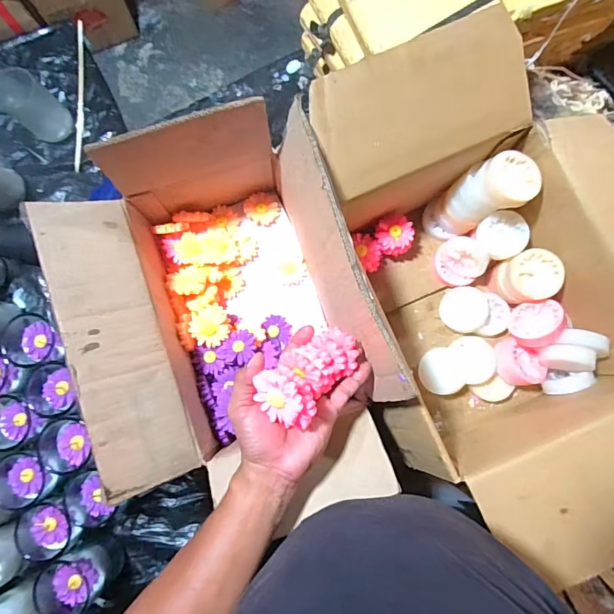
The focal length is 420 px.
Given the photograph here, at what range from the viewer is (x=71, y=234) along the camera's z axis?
0.49 metres

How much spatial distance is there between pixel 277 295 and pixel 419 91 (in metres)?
0.33

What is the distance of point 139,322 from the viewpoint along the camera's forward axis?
489 millimetres

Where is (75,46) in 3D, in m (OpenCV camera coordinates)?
(-0.396, -0.447, 0.719)

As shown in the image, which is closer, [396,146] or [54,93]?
[396,146]

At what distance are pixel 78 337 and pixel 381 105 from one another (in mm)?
421

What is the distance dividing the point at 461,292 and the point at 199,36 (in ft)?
4.72

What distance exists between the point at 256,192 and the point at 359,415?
1.205 feet

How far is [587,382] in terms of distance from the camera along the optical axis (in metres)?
0.56

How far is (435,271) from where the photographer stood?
63.0 cm

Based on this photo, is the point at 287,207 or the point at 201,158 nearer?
the point at 201,158

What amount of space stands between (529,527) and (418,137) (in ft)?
1.46

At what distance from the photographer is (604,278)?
50.7 cm

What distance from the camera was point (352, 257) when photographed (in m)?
0.43

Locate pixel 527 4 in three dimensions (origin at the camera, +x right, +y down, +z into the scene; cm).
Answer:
(25.0, -34.2, 47.5)

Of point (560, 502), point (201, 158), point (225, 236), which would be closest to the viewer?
point (560, 502)

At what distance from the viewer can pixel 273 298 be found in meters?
0.64

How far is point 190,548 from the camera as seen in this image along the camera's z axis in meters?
0.38

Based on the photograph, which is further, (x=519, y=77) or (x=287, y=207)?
(x=287, y=207)

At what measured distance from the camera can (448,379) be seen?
1.910ft

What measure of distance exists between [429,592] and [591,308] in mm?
460

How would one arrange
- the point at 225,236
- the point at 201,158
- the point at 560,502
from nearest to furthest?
the point at 560,502
the point at 201,158
the point at 225,236

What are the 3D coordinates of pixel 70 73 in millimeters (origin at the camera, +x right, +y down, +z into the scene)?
(-403, -397, 715)
